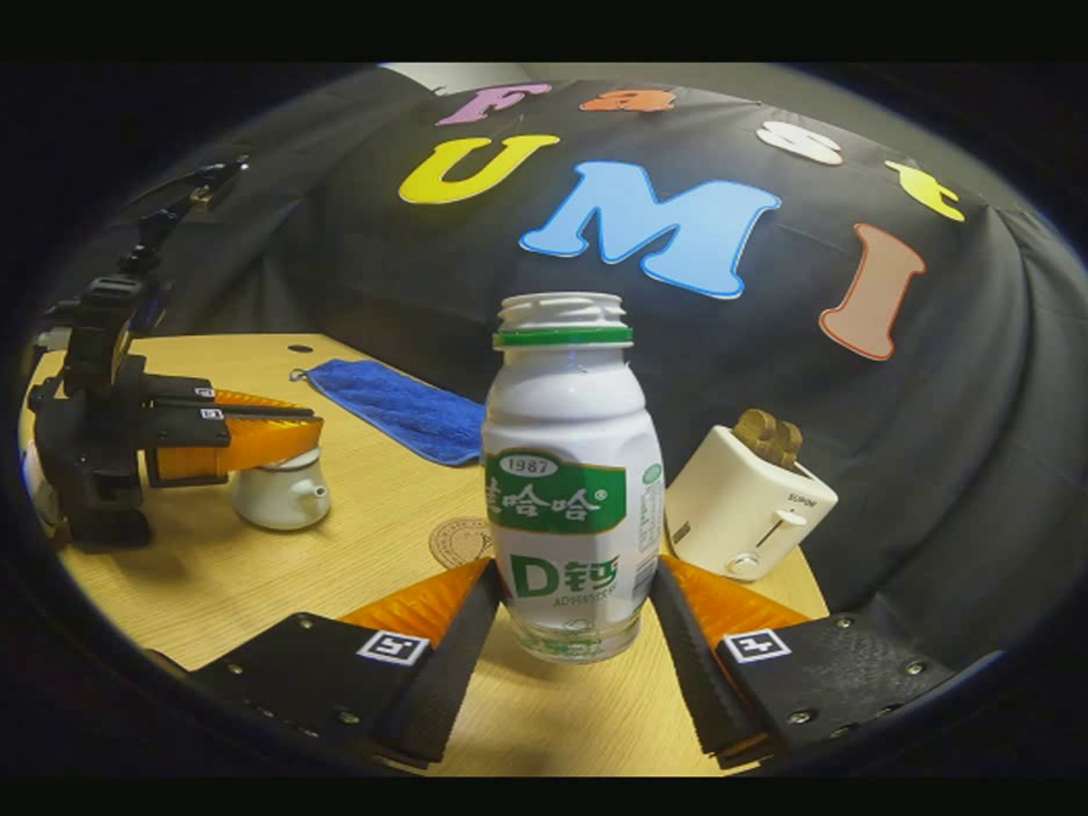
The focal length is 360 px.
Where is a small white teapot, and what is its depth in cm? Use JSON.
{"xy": [283, 500], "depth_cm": 18.6}
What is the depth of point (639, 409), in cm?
10.3
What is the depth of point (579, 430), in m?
0.09
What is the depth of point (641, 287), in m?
0.45
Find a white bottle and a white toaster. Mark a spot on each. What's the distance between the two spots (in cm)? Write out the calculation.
White bottle: pixel (573, 465), depth ≈ 9.5 cm
White toaster: pixel (744, 509), depth ≈ 28.9 cm
Offset across the image ≈ 18.4 cm
Depth offset = 28.9 − 9.5 = 19.4 cm
Straight-line distance = √(offset across the image² + depth offset²) = √(18.4² + 19.4²) = 26.7 cm
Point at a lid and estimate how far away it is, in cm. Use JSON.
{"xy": [552, 316], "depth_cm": 9.4}
